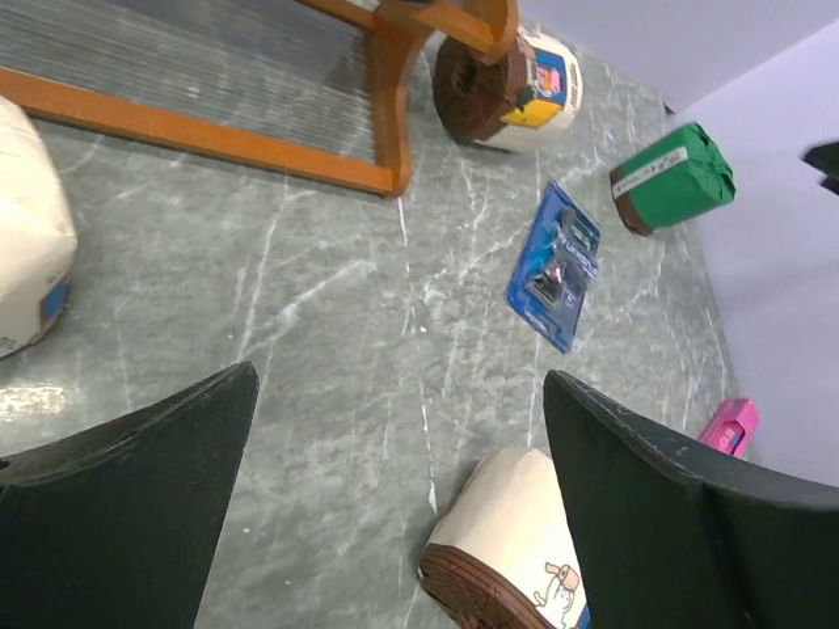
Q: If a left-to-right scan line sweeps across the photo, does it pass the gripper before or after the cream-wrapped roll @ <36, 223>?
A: after
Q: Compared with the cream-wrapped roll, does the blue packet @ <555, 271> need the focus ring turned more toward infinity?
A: yes
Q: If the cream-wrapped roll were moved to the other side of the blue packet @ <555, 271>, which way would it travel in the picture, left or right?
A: right
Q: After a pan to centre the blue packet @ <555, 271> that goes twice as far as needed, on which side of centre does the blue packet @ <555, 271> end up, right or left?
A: left
